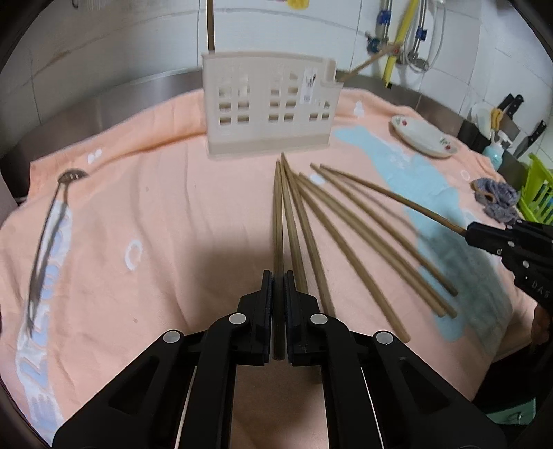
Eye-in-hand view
The spot at pixel (192, 141) lies at roughly 12 inches from the camera.
The photo places the spot at pixel (224, 93) at a depth of 8 inches.
Going straight from the spot at pixel (224, 93) to the spot at pixel (137, 284) covers 9 inches.
